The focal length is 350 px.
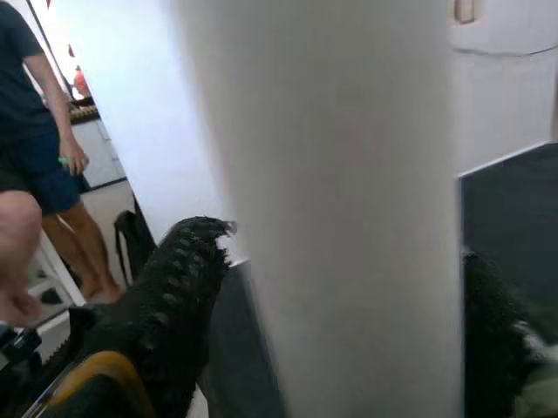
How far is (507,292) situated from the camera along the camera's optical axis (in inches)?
2.53

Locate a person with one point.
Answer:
(34,131)

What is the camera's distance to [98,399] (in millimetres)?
56

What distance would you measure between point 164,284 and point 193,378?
19 millimetres

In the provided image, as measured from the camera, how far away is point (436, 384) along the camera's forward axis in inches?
2.48

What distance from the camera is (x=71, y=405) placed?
0.181 ft

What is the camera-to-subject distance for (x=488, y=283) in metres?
0.064

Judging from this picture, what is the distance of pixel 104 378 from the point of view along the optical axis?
57 millimetres

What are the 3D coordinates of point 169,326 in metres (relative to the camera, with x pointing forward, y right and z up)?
(0.064, -0.020, -0.022)

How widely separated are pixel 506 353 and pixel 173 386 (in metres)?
0.059

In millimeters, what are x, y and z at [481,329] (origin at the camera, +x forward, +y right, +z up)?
(62, 35, -22)

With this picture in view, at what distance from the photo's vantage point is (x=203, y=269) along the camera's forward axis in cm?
7.3

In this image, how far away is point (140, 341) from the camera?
6.1cm

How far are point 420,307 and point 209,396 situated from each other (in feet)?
0.789
